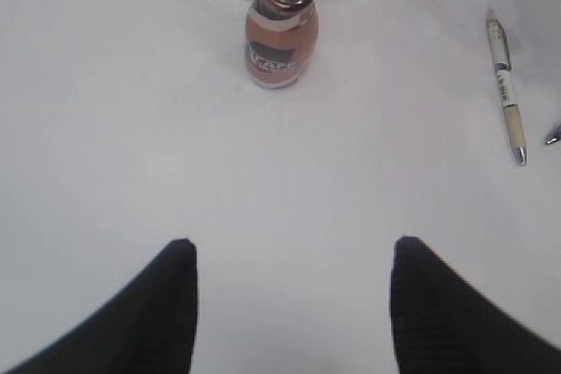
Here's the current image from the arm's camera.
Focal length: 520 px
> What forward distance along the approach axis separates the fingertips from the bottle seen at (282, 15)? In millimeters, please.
258
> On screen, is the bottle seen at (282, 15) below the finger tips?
nope
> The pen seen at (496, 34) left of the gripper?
nope
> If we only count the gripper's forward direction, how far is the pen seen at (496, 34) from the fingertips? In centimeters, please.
39.8
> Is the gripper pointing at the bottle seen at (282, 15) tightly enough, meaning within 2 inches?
yep
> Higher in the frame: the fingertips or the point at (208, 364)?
the fingertips
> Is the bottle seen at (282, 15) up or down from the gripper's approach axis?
up
